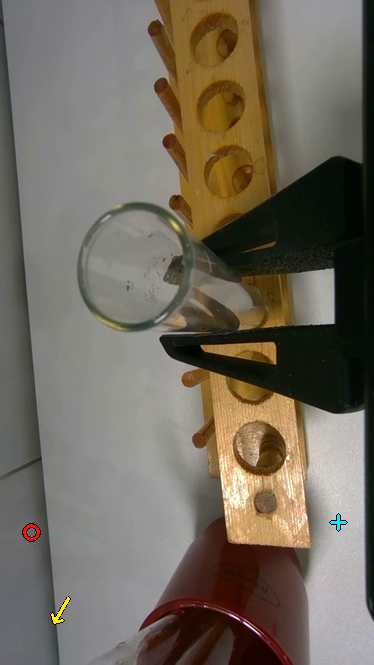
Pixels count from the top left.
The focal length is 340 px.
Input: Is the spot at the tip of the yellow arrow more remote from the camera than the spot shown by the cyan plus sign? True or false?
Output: True
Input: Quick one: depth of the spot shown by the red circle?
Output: About 11.3 inches
